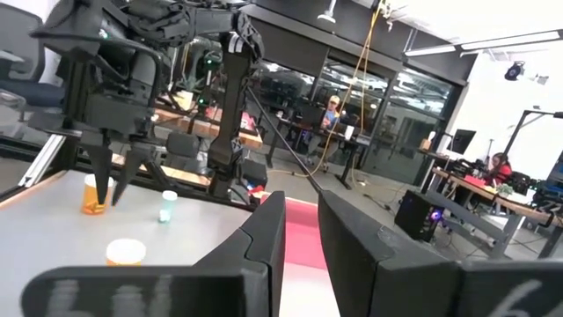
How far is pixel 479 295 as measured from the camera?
0.037 metres

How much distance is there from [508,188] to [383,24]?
265.1 cm

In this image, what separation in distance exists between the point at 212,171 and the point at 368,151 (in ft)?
12.331

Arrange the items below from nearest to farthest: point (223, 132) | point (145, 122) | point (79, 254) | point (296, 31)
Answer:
1. point (145, 122)
2. point (79, 254)
3. point (223, 132)
4. point (296, 31)

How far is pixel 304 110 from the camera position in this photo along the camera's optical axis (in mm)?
3872

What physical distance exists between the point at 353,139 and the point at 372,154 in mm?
440

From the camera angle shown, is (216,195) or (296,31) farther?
(296,31)

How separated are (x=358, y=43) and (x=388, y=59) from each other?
0.496 metres

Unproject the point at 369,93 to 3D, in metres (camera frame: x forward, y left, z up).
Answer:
(4.058, -1.234, 0.927)

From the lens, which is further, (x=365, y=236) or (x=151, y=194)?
(x=151, y=194)

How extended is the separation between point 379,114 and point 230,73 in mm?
3885

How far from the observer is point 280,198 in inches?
3.92

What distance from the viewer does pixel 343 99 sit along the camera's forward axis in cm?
398.6

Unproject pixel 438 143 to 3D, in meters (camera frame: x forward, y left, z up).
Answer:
(3.670, -2.003, 0.209)

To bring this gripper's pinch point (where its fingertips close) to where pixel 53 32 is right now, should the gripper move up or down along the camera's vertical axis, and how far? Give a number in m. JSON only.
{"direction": "up", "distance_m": 0.144}

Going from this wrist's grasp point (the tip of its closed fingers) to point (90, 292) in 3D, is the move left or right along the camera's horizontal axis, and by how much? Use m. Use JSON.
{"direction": "left", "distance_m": 0.036}

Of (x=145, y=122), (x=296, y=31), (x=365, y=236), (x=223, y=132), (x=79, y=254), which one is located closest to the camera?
(x=365, y=236)

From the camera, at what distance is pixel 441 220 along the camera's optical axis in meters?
2.814

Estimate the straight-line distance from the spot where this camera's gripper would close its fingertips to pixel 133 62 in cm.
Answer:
33.0

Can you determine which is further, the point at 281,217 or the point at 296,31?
the point at 296,31

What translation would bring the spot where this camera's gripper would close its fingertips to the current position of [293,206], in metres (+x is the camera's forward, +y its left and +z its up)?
(0.672, -0.018, -0.109)

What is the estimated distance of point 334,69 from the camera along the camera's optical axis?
3.867 m

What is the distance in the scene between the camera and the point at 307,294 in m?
0.519

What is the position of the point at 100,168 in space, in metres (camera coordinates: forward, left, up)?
(0.345, 0.220, -0.011)

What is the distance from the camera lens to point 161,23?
14.33 inches

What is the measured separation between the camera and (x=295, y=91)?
3801mm

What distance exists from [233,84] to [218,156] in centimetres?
17.4
